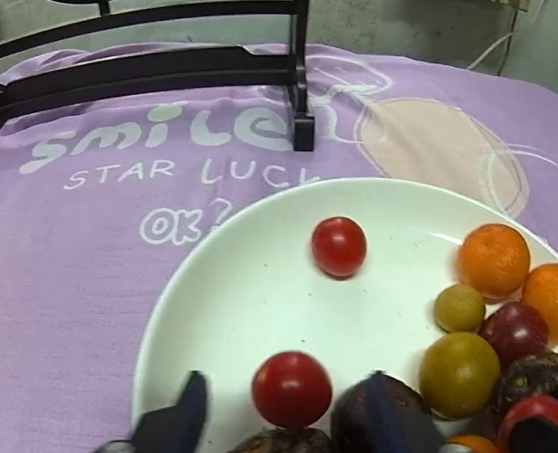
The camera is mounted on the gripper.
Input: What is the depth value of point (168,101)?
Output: approx. 35cm
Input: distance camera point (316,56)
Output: approx. 44cm
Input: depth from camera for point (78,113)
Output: approx. 34cm
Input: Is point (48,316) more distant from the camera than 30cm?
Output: no
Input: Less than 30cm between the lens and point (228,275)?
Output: yes
